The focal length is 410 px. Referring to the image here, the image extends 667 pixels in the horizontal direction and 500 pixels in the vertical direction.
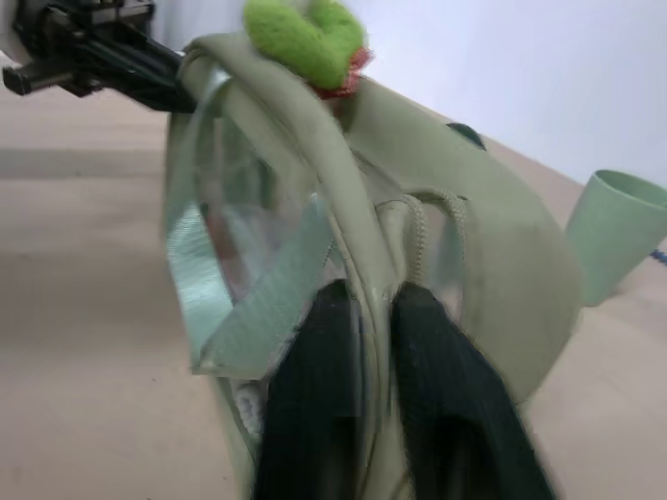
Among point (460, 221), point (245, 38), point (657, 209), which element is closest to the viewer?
point (460, 221)

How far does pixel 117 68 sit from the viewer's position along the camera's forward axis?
0.728 feet

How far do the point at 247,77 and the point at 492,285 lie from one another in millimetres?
112

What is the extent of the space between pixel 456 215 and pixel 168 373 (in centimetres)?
17.8

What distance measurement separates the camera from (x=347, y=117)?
0.536 feet

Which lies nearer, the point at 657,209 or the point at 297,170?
the point at 297,170

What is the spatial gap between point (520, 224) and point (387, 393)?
68 mm

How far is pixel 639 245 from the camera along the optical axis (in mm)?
334

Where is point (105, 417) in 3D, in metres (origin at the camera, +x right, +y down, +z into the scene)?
(-0.105, 0.079, 0.192)

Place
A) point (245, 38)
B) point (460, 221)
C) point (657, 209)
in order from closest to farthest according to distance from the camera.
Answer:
point (460, 221)
point (245, 38)
point (657, 209)

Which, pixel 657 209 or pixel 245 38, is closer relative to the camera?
pixel 245 38

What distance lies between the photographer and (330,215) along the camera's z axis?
103 mm

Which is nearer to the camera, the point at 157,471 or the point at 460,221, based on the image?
the point at 460,221

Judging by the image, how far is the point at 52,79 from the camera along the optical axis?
0.715ft

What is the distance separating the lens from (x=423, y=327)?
7.4 cm

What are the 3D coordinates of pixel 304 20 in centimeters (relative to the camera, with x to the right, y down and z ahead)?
(-0.9, -8.8, 15.6)

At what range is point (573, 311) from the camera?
131mm

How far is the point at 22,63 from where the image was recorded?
224 millimetres

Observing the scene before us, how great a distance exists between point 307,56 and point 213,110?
0.199ft

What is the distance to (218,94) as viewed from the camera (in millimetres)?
176

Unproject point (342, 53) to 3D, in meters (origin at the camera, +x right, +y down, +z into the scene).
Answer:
(0.006, -0.077, 0.161)

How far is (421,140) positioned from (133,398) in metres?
0.182

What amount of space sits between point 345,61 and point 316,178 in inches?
2.85
